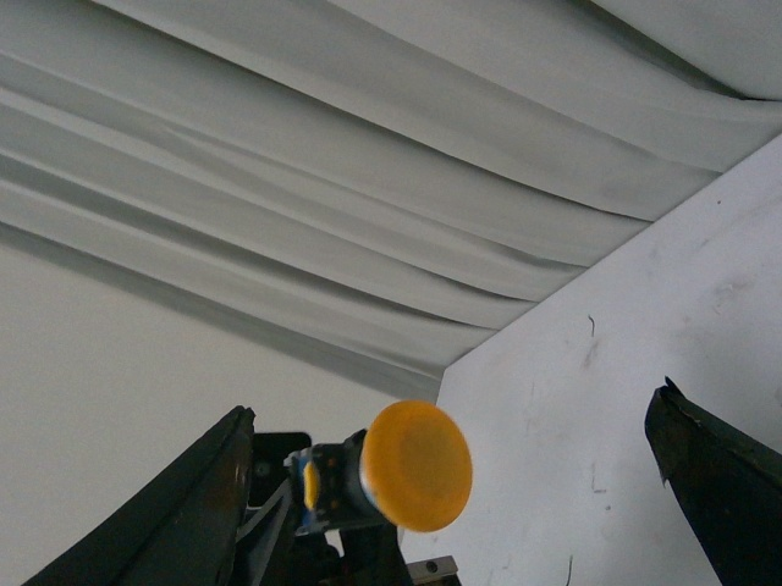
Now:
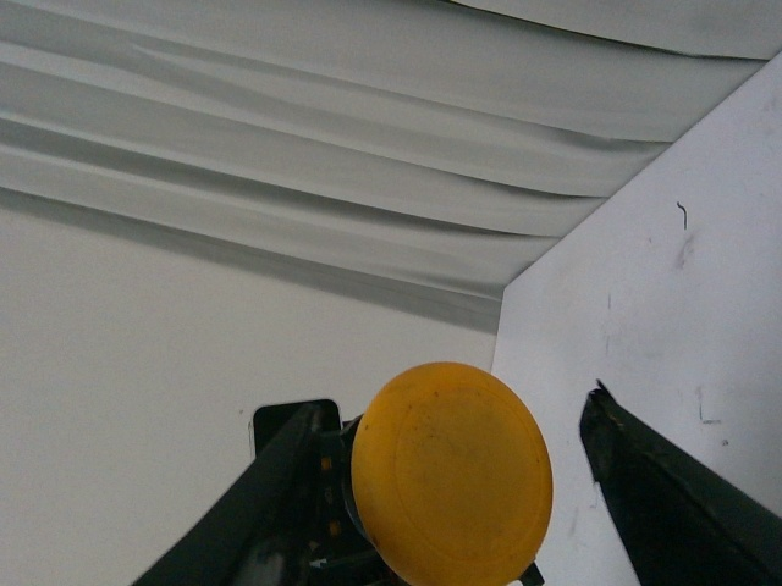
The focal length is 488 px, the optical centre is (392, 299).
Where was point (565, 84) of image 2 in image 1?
[510, 215]
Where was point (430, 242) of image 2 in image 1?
[386, 320]
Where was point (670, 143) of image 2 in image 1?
[586, 267]
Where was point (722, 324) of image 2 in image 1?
[613, 414]
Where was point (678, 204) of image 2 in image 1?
[589, 316]
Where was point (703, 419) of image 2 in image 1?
[594, 489]
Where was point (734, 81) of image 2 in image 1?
[631, 232]
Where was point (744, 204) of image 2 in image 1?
[633, 324]
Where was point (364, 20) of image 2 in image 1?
[365, 147]
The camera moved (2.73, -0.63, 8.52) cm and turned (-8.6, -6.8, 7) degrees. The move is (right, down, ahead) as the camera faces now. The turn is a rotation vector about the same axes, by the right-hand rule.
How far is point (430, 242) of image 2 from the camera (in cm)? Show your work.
Same point in image 1: (386, 320)
Lens distortion: small
With the camera's turn undone = (386, 320) rotated by (8.6, 6.8, -7) degrees = (442, 244)
Disparity in x = 442 − 430 = 12 px
Pixels from centre = 442 − 392 = 50 px
Depth = (focal length × move right − pixels from centre × move ahead) / disparity = (488 × 2.73 − 50 × 8.52) / 12 = (1332.24 − 426) / 12 = 906.24 / 12 = 75.5 cm
